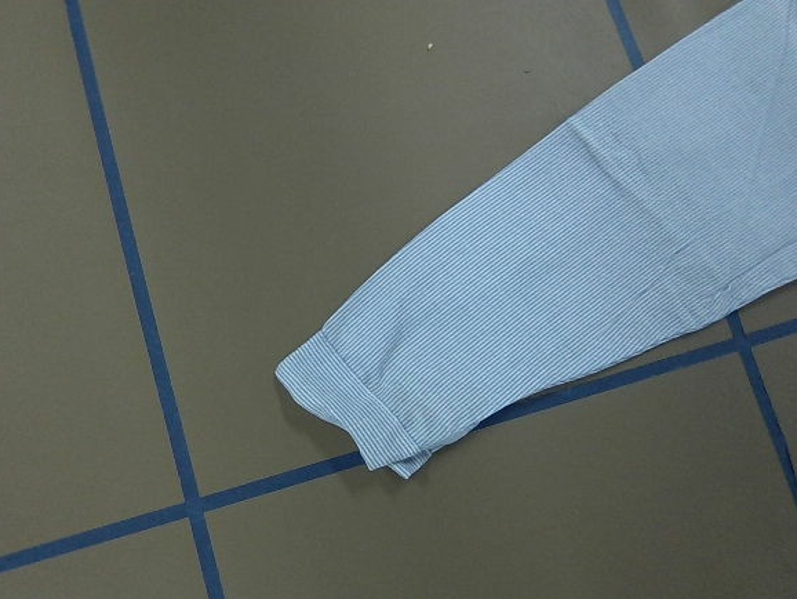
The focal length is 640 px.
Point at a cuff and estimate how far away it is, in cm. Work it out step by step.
Location: (315, 374)
Edges: (294, 352), (394, 463)
Size in the image = √((394 - 294)² + (463 - 352)²) = 149 px
Physical size ≈ 10.0 cm
Depth = focal length · physical size / size in the image = 640 · 10.0 / 149 = 43.0 cm
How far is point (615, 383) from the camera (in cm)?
45.3
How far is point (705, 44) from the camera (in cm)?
49.2
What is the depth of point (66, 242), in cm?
44.8
